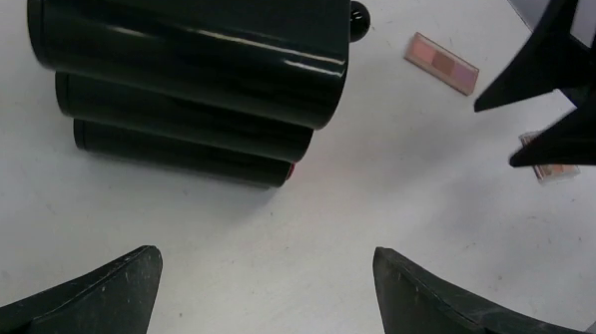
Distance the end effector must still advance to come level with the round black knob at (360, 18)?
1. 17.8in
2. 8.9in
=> 2.
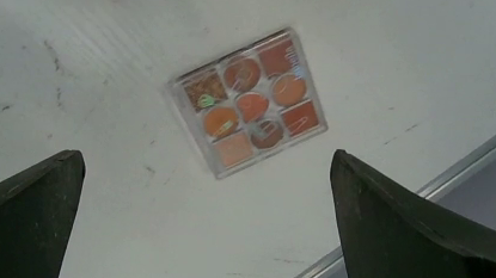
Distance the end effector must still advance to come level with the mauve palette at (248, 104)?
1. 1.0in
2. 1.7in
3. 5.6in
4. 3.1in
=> 4.
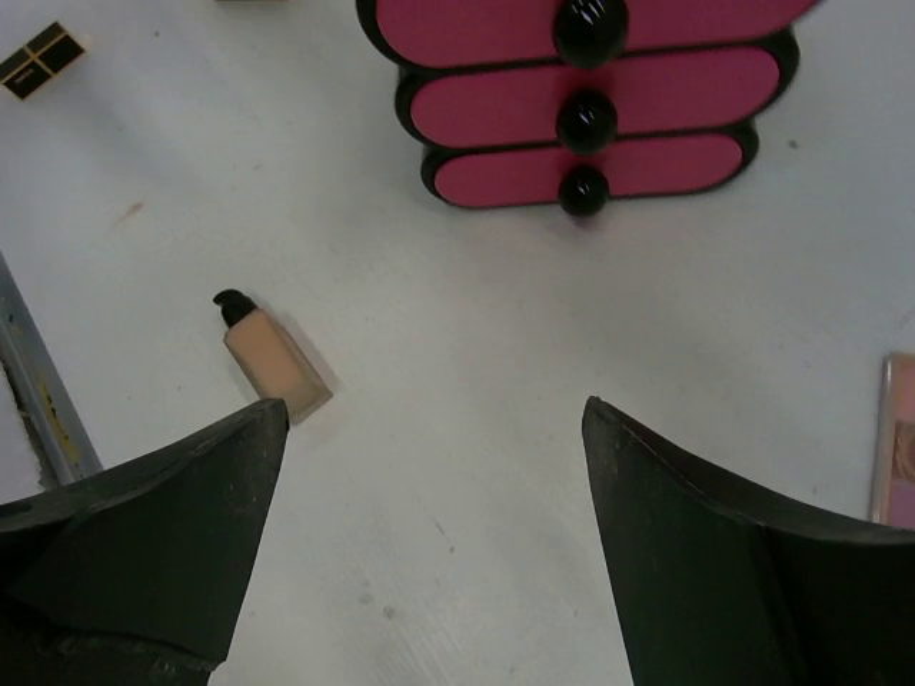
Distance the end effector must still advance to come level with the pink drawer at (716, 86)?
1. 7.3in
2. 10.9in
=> 1.
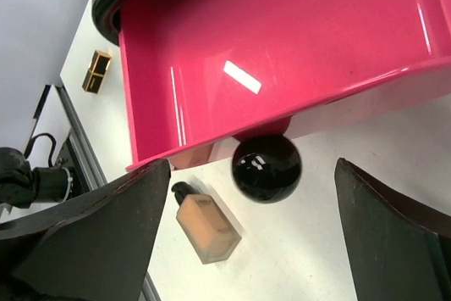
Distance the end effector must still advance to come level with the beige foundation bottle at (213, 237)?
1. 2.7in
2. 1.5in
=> 2.
